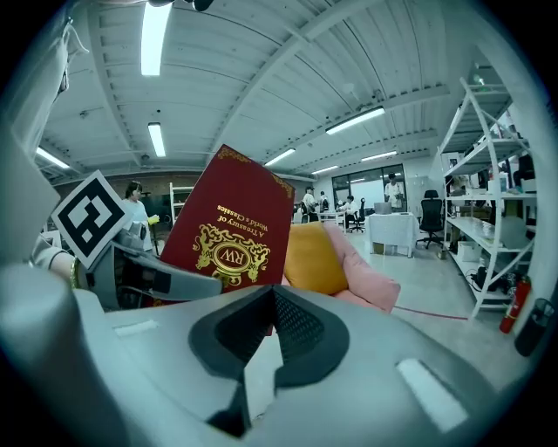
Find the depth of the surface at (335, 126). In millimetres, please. 2151 millimetres
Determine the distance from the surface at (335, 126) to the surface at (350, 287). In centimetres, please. 279.3 centimetres
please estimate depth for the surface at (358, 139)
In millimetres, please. 3205 millimetres
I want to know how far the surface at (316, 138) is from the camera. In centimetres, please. 299.4 centimetres
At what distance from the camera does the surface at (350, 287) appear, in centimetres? 71.0 centimetres
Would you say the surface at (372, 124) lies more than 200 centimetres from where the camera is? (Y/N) Y
